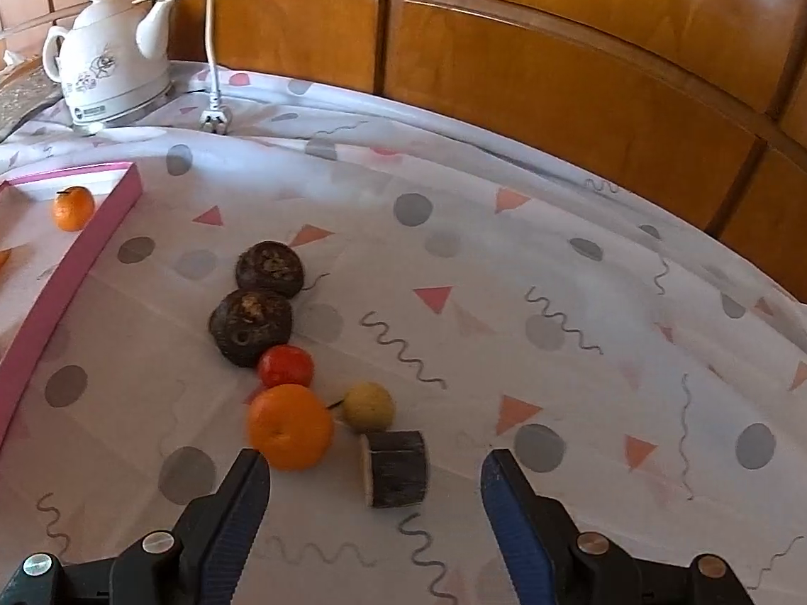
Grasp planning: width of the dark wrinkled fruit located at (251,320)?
0.049 metres
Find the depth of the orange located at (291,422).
0.194 metres
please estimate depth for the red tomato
0.224 metres
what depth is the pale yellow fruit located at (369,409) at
0.218 metres
